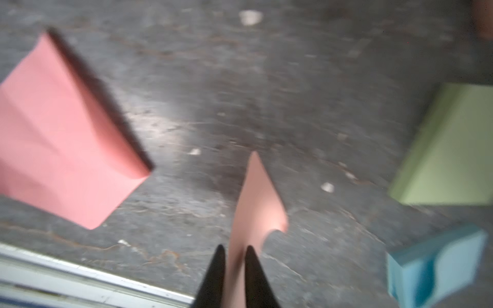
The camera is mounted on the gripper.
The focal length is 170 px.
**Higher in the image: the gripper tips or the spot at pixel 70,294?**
The gripper tips are higher in the image.

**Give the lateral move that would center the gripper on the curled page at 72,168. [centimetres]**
9.3 cm left or so.

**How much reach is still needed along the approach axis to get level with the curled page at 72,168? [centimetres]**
2.0 cm more.

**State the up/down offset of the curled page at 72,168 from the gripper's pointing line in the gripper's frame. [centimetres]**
That's 3.8 cm up, gripper frame.

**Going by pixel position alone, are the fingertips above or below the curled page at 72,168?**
In the photo, the fingertips are below the curled page at 72,168.

